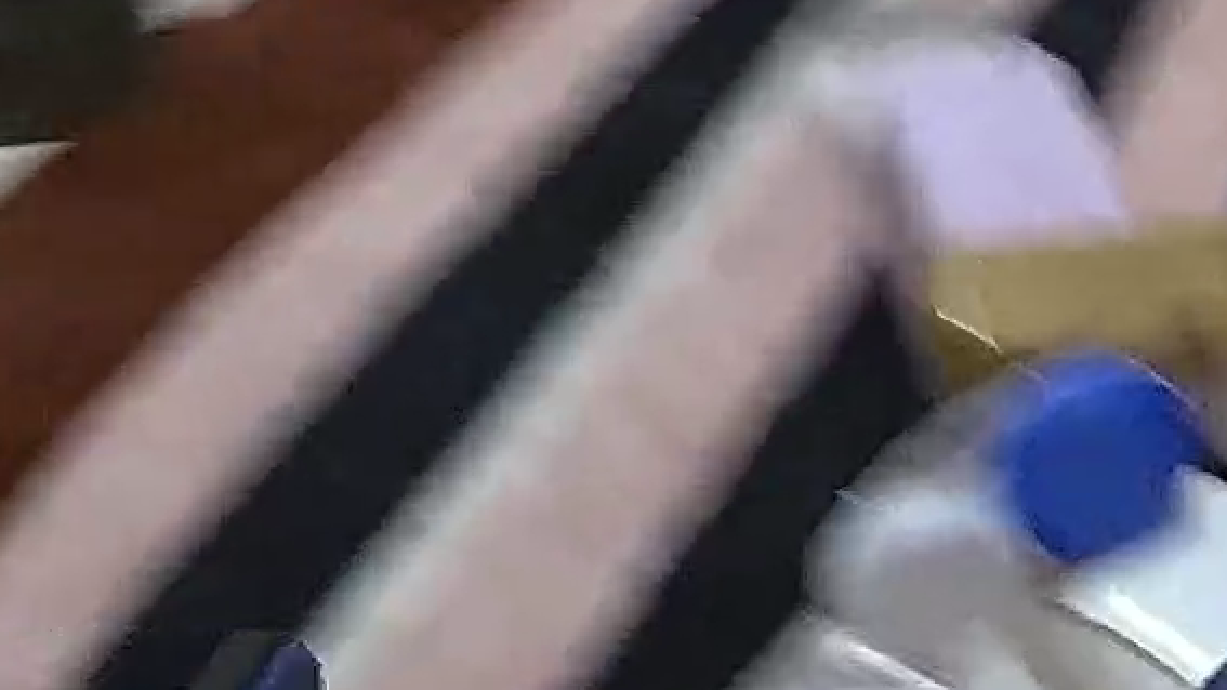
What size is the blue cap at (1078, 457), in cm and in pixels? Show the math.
Actual size ≈ 3.1 cm
Opposite edges: (1000, 492), (1191, 409)
Size in the image = √((1191 − 1000)² + (492 − 409)²) = 208 px
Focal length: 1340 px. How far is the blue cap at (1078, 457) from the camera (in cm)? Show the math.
Depth = focal length × actual size ÷ size in the image = 1340 × 3.1 ÷ 208 = 20.0 cm
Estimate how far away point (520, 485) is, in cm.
22.0
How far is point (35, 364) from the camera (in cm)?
23.5
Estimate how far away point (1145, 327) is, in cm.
19.2
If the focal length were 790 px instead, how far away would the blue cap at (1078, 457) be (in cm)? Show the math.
Depth = focal length × actual size ÷ size in the image = 790 × 3.1 ÷ 208 = 11.8 cm
